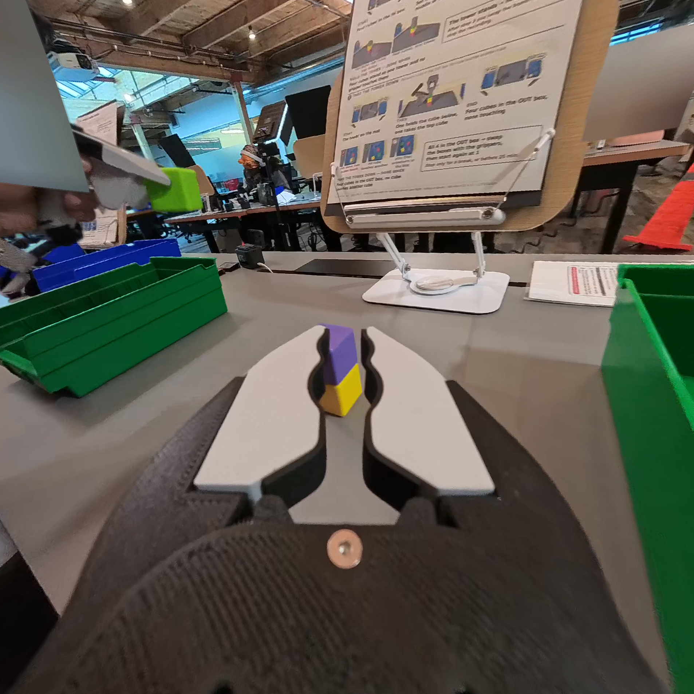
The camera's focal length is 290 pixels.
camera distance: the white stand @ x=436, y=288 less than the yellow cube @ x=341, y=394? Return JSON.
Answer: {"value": false}
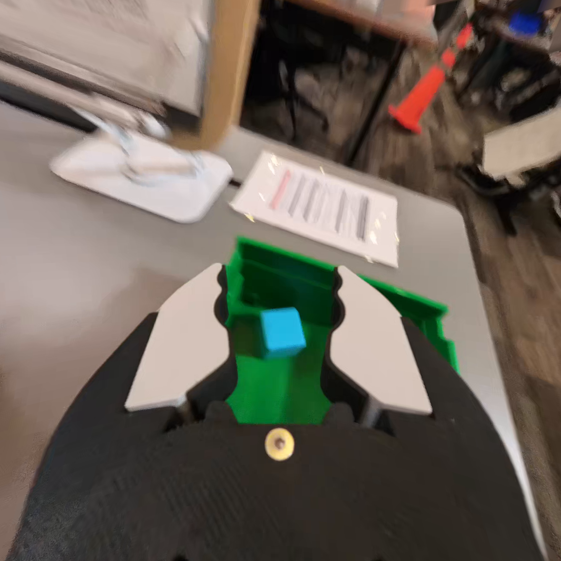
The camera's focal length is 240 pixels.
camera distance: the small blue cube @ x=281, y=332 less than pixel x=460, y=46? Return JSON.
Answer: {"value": true}
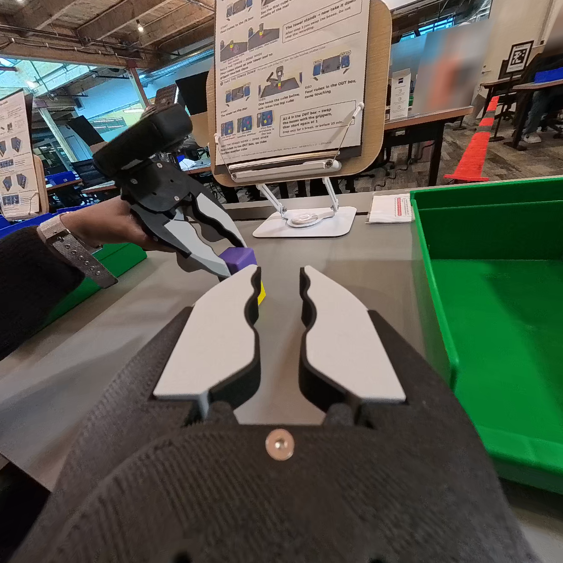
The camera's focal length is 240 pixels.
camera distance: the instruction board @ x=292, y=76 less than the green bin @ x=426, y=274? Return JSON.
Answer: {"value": false}
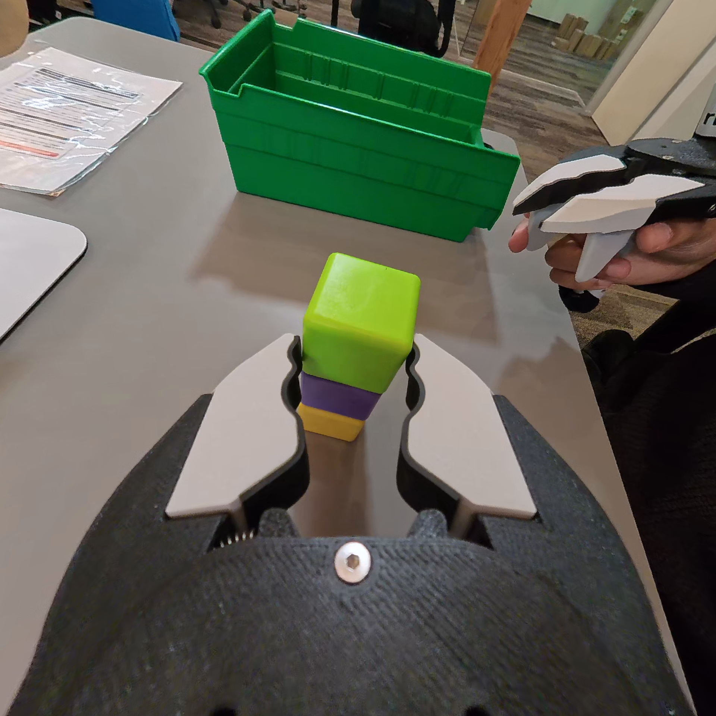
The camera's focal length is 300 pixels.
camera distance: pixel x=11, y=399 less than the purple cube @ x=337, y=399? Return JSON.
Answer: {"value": false}
